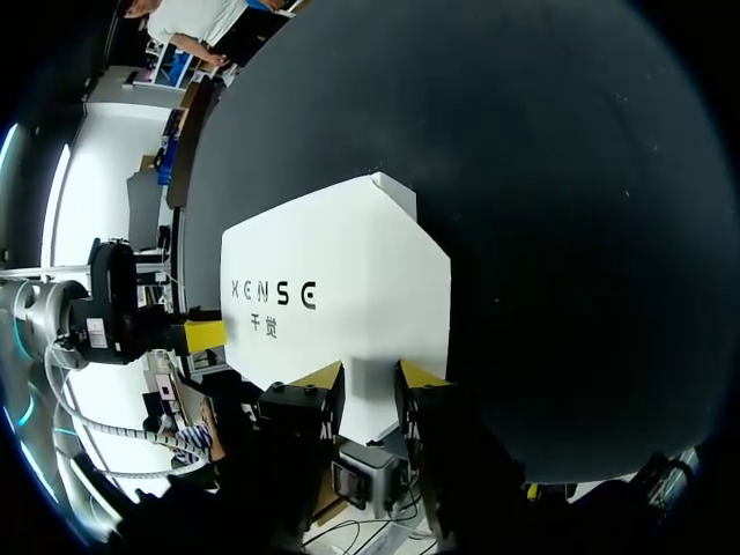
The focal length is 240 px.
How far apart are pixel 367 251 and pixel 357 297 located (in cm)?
2.2

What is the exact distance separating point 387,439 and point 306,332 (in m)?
0.100

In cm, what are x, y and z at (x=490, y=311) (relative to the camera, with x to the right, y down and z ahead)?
(5.9, 1.7, 11.2)

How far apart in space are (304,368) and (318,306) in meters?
0.042

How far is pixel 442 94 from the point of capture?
0.120 metres

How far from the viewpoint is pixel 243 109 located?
0.325 meters

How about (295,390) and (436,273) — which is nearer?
(295,390)

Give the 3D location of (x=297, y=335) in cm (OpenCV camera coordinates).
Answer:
(-4.5, 3.5, 14.0)

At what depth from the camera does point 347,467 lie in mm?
773

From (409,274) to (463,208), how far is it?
0.047m

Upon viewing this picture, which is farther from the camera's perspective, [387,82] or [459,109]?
[387,82]

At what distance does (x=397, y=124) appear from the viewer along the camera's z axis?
141mm

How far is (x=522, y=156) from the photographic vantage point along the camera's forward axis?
0.318 ft

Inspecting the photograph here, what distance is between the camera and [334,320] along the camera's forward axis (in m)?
0.121

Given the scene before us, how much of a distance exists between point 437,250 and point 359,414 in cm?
9.5

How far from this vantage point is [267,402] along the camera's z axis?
0.221 ft

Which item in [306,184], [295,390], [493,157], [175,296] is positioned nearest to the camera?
[295,390]

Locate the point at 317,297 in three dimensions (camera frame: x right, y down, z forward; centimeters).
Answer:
(-3.0, 1.1, 12.9)

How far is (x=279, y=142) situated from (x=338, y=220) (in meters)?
0.186

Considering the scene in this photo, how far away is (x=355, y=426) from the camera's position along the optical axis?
0.118 meters

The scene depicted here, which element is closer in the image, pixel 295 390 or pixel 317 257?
pixel 295 390

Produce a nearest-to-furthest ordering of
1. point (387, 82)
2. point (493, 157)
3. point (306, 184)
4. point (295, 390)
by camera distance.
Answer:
point (295, 390)
point (493, 157)
point (387, 82)
point (306, 184)

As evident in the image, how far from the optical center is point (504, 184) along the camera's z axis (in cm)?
10.5
